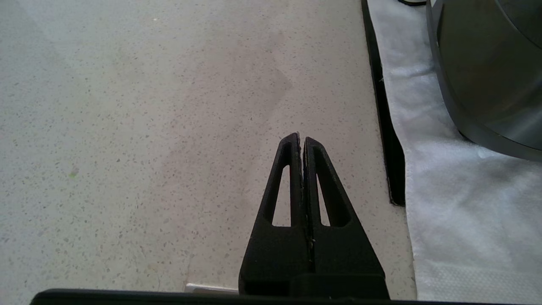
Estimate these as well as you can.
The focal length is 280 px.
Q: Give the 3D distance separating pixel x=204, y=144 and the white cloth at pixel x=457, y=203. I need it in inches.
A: Close to 12.2 in.
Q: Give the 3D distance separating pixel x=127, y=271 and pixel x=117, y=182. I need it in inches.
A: Close to 4.2 in.
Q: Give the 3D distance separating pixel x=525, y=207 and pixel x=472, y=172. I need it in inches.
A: Close to 2.5 in.
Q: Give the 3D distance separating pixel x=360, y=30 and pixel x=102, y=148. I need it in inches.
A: Close to 18.3 in.
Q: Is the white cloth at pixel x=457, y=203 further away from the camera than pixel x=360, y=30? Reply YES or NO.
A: NO
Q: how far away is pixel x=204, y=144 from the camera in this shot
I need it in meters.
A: About 0.356 m from the camera.
